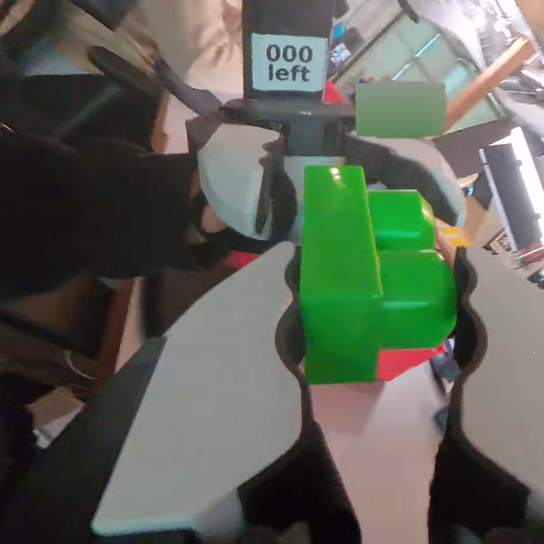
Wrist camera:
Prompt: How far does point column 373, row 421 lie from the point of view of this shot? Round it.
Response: 59cm.

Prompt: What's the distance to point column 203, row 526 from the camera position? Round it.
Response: 7cm.

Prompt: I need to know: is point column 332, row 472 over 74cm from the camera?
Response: No.

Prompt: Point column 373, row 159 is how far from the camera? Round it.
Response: 20cm.

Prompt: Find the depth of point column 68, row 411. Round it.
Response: 123cm.

